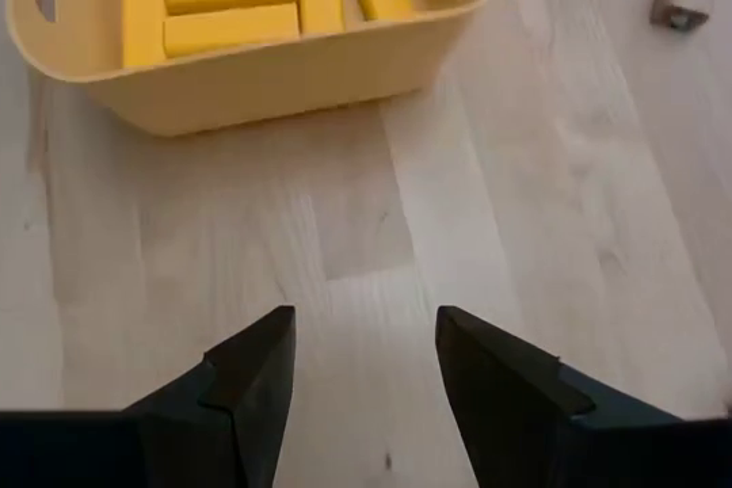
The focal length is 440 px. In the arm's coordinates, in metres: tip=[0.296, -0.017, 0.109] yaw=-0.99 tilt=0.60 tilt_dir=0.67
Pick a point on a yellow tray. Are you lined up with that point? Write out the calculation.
Yellow tray: at (247, 83)
Spot straight below the gripper: (364, 336)
Error right in the picture ≈ -0.049 m
Error up in the picture ≈ 0.105 m
Picture right, in the arm's axes = (cos(yaw), sin(yaw)) = (cos(-0.99), sin(-0.99)) = (0.549, -0.836)
Picture up, in the arm's axes = (-sin(yaw), cos(yaw)) = (0.836, 0.549)
Move = error right × picture right + error up × picture up = -0.049 × (0.549, -0.836) + 0.105 × (0.836, 0.549) = (0.061, 0.099) m
Goal = tip + move = (0.296, -0.017) + (0.061, 0.099) = (0.357, 0.082) m
Length of the move = √(0.061² + 0.099²) = 0.116 m
Lined up (within 0.02 m)? 0.116 ≥ 0.02, so no
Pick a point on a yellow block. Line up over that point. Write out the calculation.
Yellow block: at (198, 33)
Spot straight below the gripper: (364, 336)
Error right in the picture ≈ -0.086 m
Error up in the picture ≈ 0.158 m
Picture right, in the arm's axes = (cos(yaw), sin(yaw)) = (cos(-0.99), sin(-0.99)) = (0.549, -0.836)
Picture up, in the arm's axes = (-sin(yaw), cos(yaw)) = (0.836, 0.549)
Move = error right × picture right + error up × picture up = -0.086 × (0.549, -0.836) + 0.158 × (0.836, 0.549) = (0.085, 0.159) m
Goal = tip + move = (0.296, -0.017) + (0.085, 0.159) = (0.381, 0.142) m
Length of the move = √(0.085² + 0.159²) = 0.180 m
Lined up before moving (within 0.02 m)? 0.180 ≥ 0.02, so no
